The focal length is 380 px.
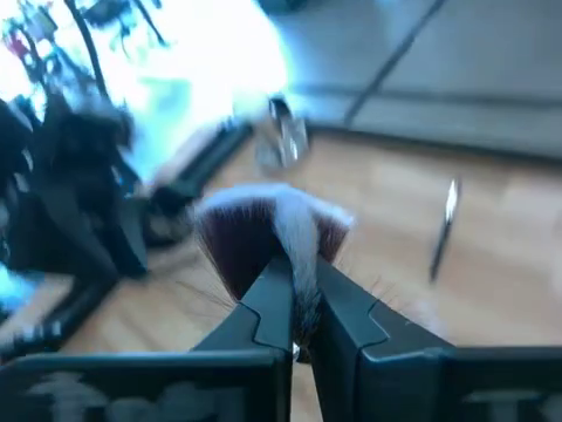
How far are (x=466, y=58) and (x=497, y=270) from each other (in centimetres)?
196.9

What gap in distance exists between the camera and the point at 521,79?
175.0 centimetres

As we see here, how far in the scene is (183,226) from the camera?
1.042 feet

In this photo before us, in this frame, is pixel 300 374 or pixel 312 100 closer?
pixel 300 374

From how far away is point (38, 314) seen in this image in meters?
0.634

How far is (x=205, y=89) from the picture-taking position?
312.8 cm

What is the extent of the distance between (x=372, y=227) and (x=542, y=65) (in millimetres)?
1790

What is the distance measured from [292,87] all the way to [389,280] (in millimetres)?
2316

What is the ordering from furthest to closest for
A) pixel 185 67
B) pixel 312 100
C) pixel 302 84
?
pixel 185 67
pixel 302 84
pixel 312 100

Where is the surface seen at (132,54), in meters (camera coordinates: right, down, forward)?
(-1.732, -1.828, 4.364)

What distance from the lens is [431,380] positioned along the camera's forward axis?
0.136 feet

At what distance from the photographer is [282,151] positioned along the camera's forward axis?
24.65 inches

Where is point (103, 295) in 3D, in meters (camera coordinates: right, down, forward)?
(-0.289, 0.138, 0.610)

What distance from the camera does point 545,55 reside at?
177.9 centimetres

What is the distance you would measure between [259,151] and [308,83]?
1.995 metres

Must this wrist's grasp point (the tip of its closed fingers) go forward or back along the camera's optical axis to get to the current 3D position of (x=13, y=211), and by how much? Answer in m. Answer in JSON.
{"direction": "forward", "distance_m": 0.102}

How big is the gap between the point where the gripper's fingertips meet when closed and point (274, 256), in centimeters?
1.0

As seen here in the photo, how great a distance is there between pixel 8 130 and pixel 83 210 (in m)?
0.087

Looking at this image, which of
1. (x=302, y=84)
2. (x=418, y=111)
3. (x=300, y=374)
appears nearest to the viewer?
(x=300, y=374)

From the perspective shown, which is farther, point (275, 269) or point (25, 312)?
point (25, 312)

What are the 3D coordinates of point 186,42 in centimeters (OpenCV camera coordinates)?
(-102.2, -182.0, 406.8)

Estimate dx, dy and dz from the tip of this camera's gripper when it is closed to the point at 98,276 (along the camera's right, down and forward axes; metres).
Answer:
(-0.103, 0.017, 0.089)

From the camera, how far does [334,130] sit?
0.628m

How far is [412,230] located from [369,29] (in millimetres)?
2541

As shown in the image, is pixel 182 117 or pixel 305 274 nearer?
pixel 305 274

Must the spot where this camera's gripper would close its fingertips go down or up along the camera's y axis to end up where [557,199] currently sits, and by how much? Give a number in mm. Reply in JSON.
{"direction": "up", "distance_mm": 30}

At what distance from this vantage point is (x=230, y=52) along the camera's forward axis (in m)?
3.416
